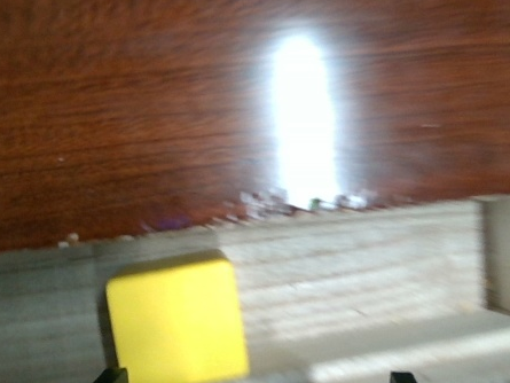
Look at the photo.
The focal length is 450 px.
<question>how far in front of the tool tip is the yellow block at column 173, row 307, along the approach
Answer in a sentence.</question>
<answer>Measured along the approach axis, the fingertips are short of the yellow block at column 173, row 307 by 3.2 cm.</answer>
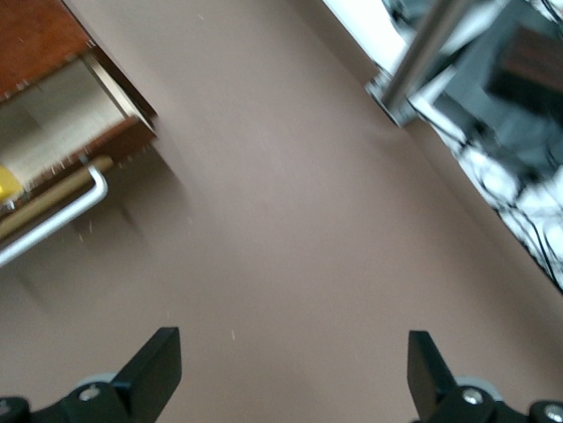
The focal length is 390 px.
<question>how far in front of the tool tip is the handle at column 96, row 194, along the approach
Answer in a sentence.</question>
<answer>Measured along the approach axis, the fingertips are short of the handle at column 96, row 194 by 30.2 cm.</answer>
